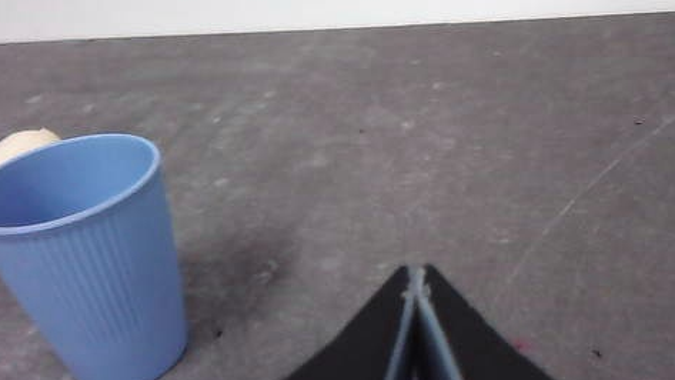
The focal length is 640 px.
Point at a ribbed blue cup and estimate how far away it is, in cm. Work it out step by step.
Position in the image: (36, 206)
Edge pixels: (34, 151), (181, 355)
Apparent size = √((181 - 34)² + (355 - 151)²) = 251 px
Actual size ≈ 11.8 cm
Depth = focal length × actual size / apparent size = 640 × 11.8 / 251 = 30.1 cm
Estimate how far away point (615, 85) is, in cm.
56.2
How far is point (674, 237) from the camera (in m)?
0.373
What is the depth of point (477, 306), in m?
0.340
